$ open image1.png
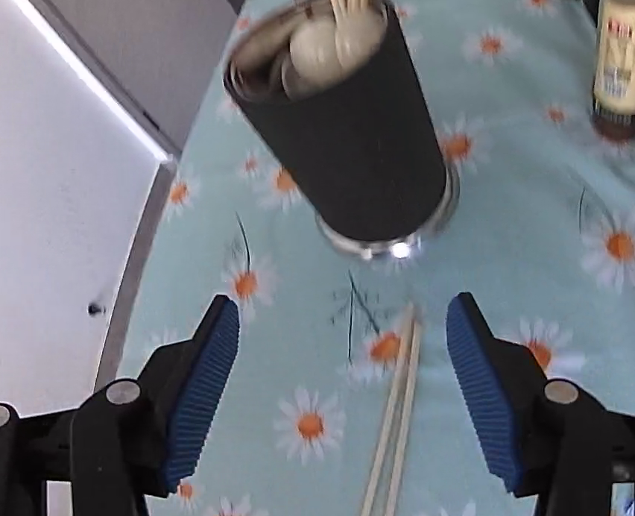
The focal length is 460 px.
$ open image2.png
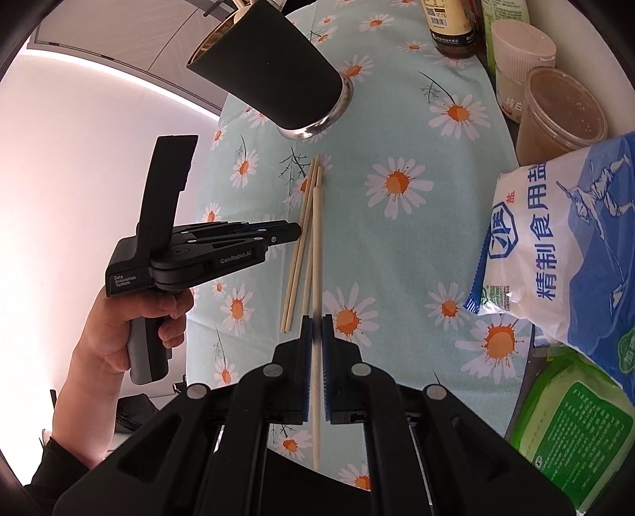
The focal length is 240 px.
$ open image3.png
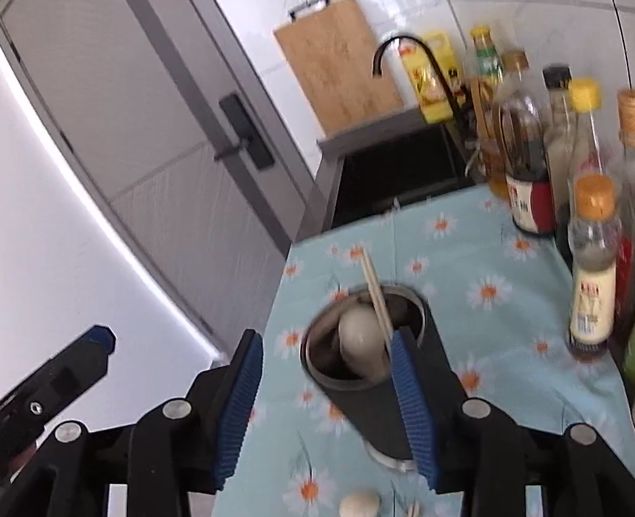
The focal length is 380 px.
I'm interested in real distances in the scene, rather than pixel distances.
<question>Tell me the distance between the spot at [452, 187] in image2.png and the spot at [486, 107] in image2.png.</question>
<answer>Best guess: 9.7 cm.</answer>
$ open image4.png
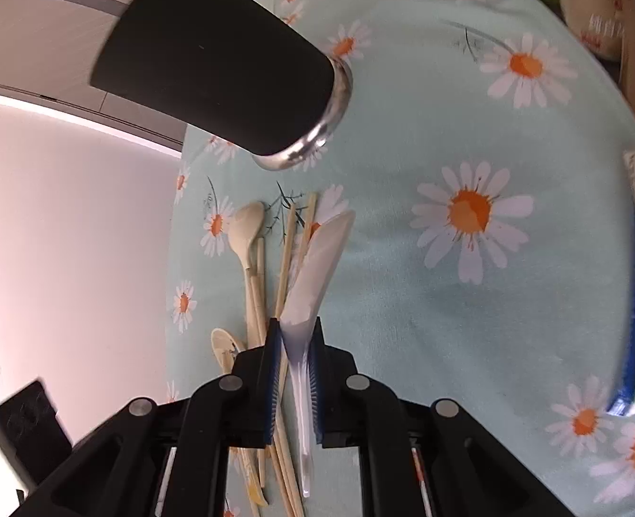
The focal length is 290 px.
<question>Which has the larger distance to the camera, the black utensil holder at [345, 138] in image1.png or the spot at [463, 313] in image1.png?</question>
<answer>Looks like the black utensil holder at [345, 138] in image1.png.</answer>
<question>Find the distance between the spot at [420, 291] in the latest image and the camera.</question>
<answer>I'd say 13.7 cm.</answer>
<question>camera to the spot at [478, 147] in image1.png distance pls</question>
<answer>The camera is 34.8 cm from the spot at [478, 147] in image1.png.</answer>
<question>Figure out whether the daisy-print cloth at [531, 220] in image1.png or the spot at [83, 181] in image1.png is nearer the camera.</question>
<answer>The daisy-print cloth at [531, 220] in image1.png is nearer the lens.</answer>
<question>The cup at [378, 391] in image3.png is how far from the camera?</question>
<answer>The cup at [378, 391] in image3.png sits about 24.1 cm away.</answer>
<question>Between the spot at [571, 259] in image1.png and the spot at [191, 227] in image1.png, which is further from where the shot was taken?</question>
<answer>I'd go with the spot at [191, 227] in image1.png.</answer>
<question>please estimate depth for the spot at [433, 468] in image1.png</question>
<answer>Roughly 25.8 cm.</answer>
